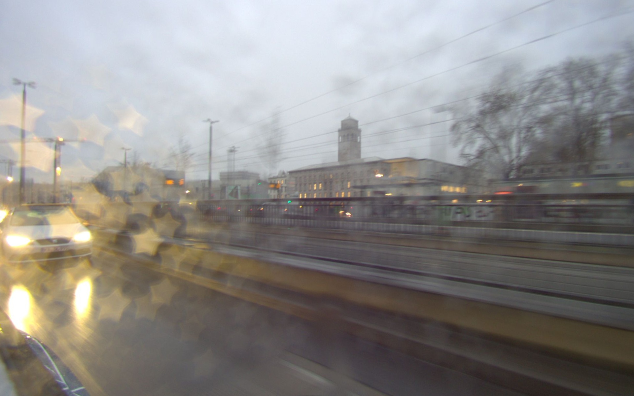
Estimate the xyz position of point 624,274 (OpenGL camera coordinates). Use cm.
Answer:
(630, -153, -664)

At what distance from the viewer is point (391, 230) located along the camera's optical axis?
42.5ft

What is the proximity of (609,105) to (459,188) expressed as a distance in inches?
1007

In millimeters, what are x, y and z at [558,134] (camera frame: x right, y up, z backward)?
(25737, 6358, -34388)

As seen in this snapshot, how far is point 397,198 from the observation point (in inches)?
1093

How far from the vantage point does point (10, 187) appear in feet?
27.0

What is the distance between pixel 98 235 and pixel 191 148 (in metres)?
12.3

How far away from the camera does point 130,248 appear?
955 centimetres

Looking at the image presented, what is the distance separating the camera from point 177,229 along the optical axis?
8.11 metres

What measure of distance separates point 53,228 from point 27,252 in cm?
79

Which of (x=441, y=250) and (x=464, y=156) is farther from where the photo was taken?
(x=464, y=156)

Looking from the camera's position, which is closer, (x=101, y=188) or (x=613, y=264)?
(x=613, y=264)

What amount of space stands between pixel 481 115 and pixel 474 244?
374cm

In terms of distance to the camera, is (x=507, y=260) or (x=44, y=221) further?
(x=44, y=221)

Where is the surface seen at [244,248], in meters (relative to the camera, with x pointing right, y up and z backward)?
(-3.17, -2.39, -15.58)

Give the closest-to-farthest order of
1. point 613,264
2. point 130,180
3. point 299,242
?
1. point 613,264
2. point 299,242
3. point 130,180

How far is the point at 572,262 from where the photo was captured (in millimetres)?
7250

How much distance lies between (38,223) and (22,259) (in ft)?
3.63

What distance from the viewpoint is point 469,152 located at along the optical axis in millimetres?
54654

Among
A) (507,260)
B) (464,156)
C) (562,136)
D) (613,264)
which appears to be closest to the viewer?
(613,264)

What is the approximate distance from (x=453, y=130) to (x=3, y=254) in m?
55.4

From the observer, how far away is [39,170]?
8.54m

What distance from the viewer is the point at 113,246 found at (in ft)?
33.7
